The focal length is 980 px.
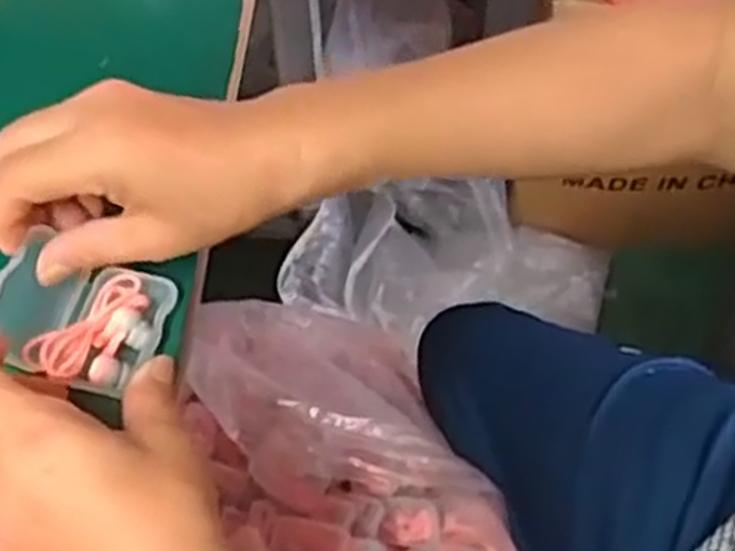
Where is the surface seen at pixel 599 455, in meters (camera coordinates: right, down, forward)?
(0.141, 0.109, 0.595)

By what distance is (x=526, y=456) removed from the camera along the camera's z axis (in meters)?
0.618

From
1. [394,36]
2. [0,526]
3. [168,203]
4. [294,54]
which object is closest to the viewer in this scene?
[0,526]

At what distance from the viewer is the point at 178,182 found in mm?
369

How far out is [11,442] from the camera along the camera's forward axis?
324 mm

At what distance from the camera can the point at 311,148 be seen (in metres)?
0.385

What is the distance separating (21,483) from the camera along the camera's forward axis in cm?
32.1

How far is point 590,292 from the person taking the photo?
3.902 ft

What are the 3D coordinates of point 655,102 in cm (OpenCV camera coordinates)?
(11.4, -6.8, 38.7)

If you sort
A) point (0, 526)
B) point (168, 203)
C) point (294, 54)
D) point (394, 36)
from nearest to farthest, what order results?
point (0, 526)
point (168, 203)
point (294, 54)
point (394, 36)

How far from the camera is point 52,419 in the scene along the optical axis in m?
0.329

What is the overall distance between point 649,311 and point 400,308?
355mm

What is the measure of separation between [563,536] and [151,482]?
0.346 meters

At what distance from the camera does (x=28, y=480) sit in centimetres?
32.0

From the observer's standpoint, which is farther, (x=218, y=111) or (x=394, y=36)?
(x=394, y=36)

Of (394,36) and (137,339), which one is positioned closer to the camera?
(137,339)

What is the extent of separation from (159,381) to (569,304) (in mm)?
870

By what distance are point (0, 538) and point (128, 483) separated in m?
0.052

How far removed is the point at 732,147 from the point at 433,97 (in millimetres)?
127

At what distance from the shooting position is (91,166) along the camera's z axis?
35.6 cm

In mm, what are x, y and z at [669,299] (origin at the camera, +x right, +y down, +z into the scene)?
(376, 30, 1223)

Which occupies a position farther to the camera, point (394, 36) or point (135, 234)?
point (394, 36)

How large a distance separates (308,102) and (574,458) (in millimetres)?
314
